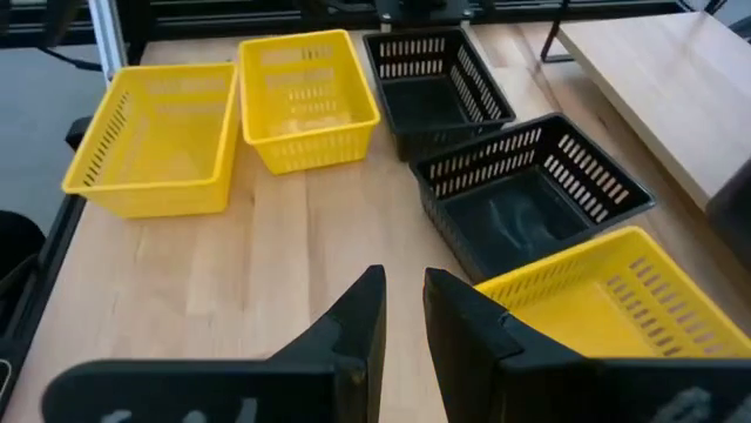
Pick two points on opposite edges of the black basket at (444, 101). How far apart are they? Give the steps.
Physical span ≈ 11.6 cm
Edges: (382, 100), (486, 67)
Span in pixels = √((486 - 382)² + (100 - 67)²) = 109 px
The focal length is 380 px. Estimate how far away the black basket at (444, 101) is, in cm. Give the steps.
Distance from the camera = focal length · physical span / span in pixels = 380 · 11.6 / 109 = 40.4 cm
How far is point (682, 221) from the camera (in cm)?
33.8
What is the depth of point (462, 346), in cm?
7.4
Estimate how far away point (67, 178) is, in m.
0.28
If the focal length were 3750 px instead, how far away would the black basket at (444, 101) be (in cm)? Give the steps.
Distance from the camera = focal length · physical span / span in pixels = 3750 · 11.6 / 109 = 399.1 cm
